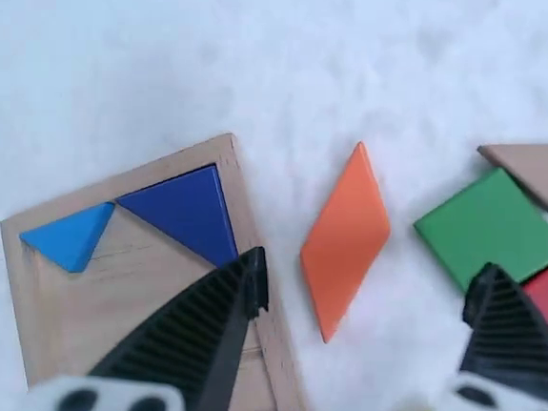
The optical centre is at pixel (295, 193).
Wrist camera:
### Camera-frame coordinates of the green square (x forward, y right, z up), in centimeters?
(14.1, 6.4, -1.0)

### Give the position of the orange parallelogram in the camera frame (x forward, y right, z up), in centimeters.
(15.5, 2.1, -1.3)

